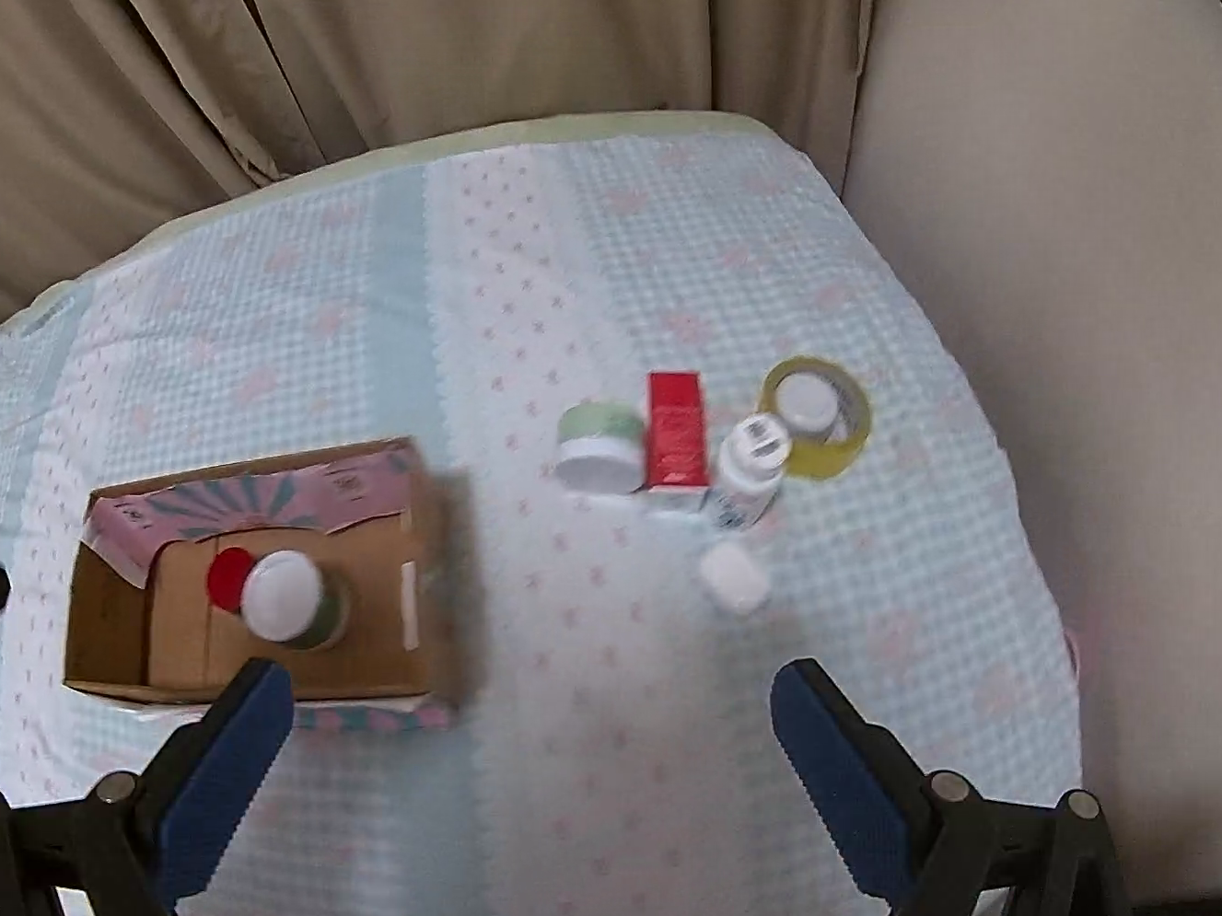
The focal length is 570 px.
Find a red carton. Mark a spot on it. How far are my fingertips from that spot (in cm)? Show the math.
Where the fingertips would meet: pixel (531, 652), depth ≈ 12.9 cm
Red carton: pixel (677, 432), depth ≈ 40.7 cm
Forward = object depth - fingertip depth = 40.7 - 12.9 = 27.8 cm
Right of the fingertips ≈ 10.9 cm
Down from the fingertips ≈ -8.3 cm
Distance = √(forward² + right² + down²) = √(27.8² + 10.9² + (-8.3)²) = 31.0 cm
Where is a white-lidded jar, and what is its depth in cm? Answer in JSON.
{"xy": [288, 598], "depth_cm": 36.8}
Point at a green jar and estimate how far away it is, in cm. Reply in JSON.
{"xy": [599, 446], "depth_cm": 38.6}
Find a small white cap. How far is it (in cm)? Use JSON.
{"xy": [731, 579], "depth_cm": 38.3}
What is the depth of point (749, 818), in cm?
31.3
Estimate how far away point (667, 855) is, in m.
0.311
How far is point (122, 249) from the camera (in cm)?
77.3
